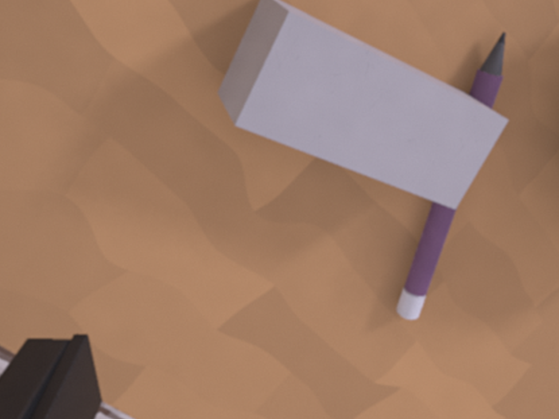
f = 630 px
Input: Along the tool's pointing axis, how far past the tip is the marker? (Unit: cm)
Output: 17.4cm more.
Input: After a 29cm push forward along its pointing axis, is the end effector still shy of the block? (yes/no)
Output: No
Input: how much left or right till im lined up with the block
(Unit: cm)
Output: Close to 0.9cm to the left.
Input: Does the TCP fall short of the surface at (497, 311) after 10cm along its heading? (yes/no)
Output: Yes
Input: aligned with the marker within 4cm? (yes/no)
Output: No
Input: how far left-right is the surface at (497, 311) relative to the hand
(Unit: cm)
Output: 7.3cm to the right.
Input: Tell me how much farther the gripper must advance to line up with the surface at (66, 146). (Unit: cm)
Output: The surface at (66, 146) is 13.6cm ahead.
